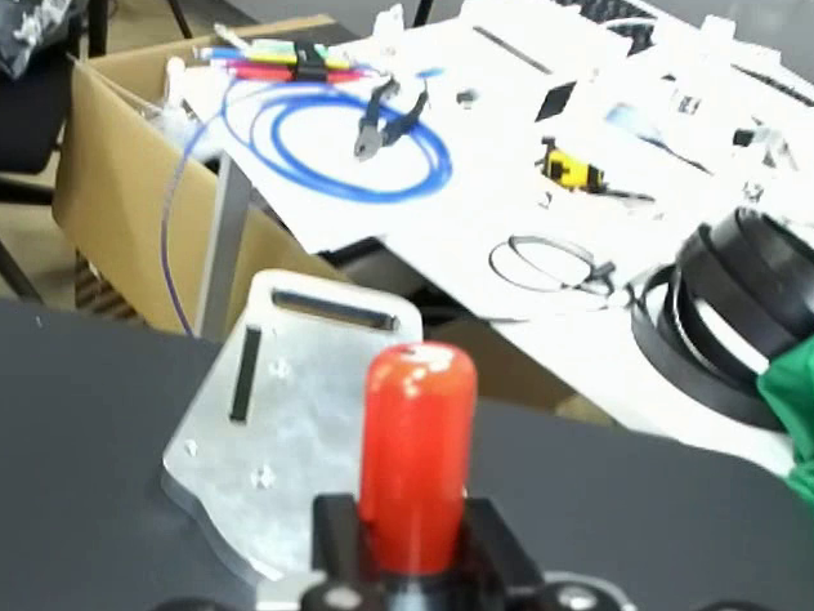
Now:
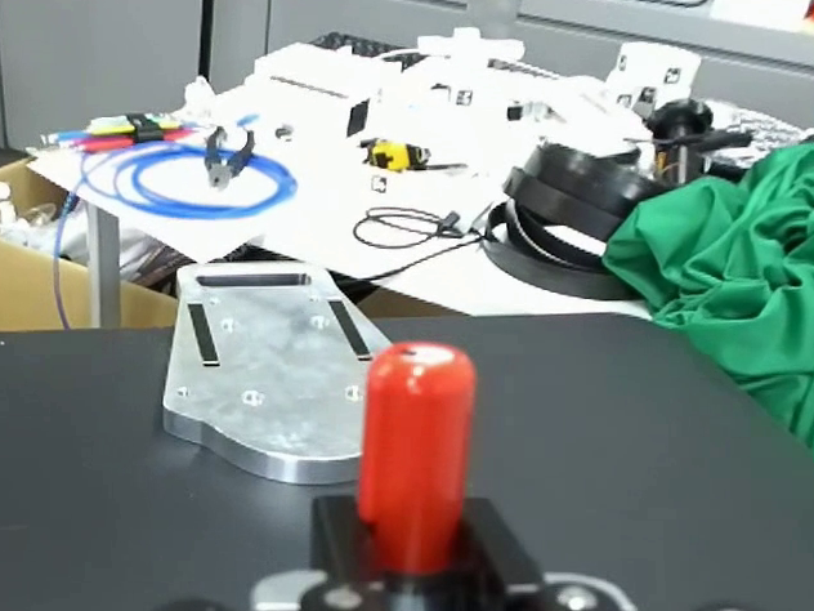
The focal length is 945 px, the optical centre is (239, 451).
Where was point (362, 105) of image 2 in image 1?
[565, 88]
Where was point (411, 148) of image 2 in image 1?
[593, 169]
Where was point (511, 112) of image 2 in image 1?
[739, 136]
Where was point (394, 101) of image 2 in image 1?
[605, 90]
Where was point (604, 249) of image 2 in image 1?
[764, 369]
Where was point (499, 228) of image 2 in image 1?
[655, 297]
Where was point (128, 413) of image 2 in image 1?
[133, 450]
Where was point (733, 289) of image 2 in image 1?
out of view
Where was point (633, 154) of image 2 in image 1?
out of view
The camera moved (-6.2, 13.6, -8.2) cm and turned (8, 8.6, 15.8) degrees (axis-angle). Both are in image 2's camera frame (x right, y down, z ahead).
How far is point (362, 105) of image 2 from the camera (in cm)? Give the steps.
Same point in image 1: (565, 88)
Lens distortion: small
Without the rotation = (565, 88) rotated by (-8, -8.6, -15.8) degrees = (320, 190)
Shift in y = 190 - 105 = 85 px
Pixels from centre = 190 - 451 = -261 px
Depth = (focal length * move down - pixels from centre * move ahead) / shift = (945 * 13.6 - (-261) * (-8.2)) / 85 = (12852 - 2140.2) / 85 = 10711.8 / 85 = 126.0 cm
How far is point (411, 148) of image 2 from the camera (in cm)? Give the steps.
Same point in image 1: (593, 169)
Lens distortion: small
Without the rotation = (593, 169) rotated by (-8, -8.6, -15.8) degrees = (366, 254)
Shift in y = 254 - 148 = 106 px
Pixels from centre = 254 - 451 = -197 px
Depth = (focal length * move down - pixels from centre * move ahead) / shift = (945 * 13.6 - (-197) * (-8.2)) / 106 = (12852 - 1615.4) / 106 = 11236.6 / 106 = 106.0 cm
